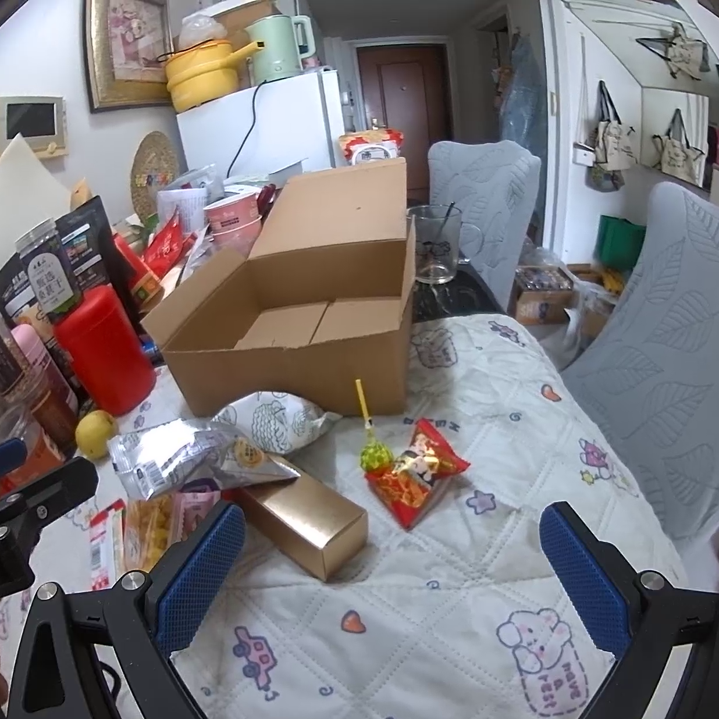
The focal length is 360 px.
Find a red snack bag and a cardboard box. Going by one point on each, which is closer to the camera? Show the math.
Red snack bag: at (405, 487), depth ~ 24.6 cm
Cardboard box: at (320, 529), depth ~ 20.9 cm
Depths: 20.9 < 24.6
Closer to the camera: cardboard box
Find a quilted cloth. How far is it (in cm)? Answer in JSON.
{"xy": [450, 634], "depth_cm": 17.6}
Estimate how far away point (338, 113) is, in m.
0.797
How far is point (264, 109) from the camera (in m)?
0.740
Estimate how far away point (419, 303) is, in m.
0.486
